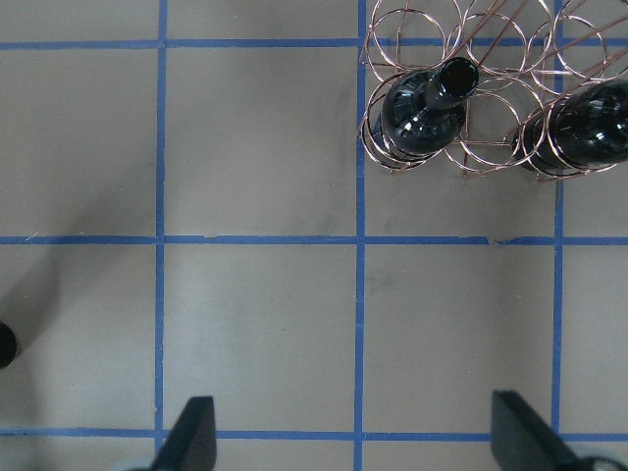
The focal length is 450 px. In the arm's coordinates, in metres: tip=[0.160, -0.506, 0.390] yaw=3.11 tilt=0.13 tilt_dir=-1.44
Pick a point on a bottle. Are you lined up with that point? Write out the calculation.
Bottle: pixel (422, 117)
Spot straight below the gripper: (335, 296)
Offset right in the image ≈ 0.070 m
Offset up in the image ≈ 0.159 m
Image right, in the arm's axes = (cos(yaw), sin(yaw)) = (cos(3.11), sin(3.11)) = (-1.000, 0.032)
Image up, in the arm's axes = (-sin(yaw), cos(yaw)) = (-0.032, -1.000)
Move = offset right × image right + offset up × image up = 0.070 × (-1.000, 0.032) + 0.159 × (-0.032, -1.000) = (-0.075, -0.157) m
New position = tip + move = (0.160, -0.506) + (-0.075, -0.157) = (0.085, -0.663) m
Length of the move = √((-0.075)² + (-0.157)²) = 0.174 m
Lined up (within 0.02 m)? 0.174 ≥ 0.02, so no
